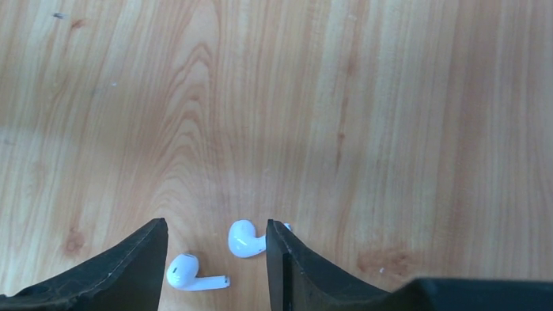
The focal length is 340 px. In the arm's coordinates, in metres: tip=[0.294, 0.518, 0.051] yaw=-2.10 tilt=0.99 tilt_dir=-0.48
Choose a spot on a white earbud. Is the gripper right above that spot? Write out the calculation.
White earbud: pixel (183, 268)
Spot straight below the gripper: (220, 228)
Gap right in the picture ≈ -0.018 m
Gap up in the picture ≈ -0.020 m
Picture right, in the arm's axes = (cos(yaw), sin(yaw)) = (cos(-2.10), sin(-2.10)) = (-0.505, -0.863)
Picture up, in the arm's axes = (-sin(yaw), cos(yaw)) = (0.863, -0.505)
Move = gap right × picture right + gap up × picture up = -0.018 × (-0.505, -0.863) + (-0.020) × (0.863, -0.505) = (-0.008, 0.026) m
Target = tip + move = (0.294, 0.518) + (-0.008, 0.026) = (0.286, 0.544) m
Length of the move = √((-0.008)² + 0.026²) = 0.027 m
Lined up (within 0.02 m)? 0.027 ≥ 0.02, so no
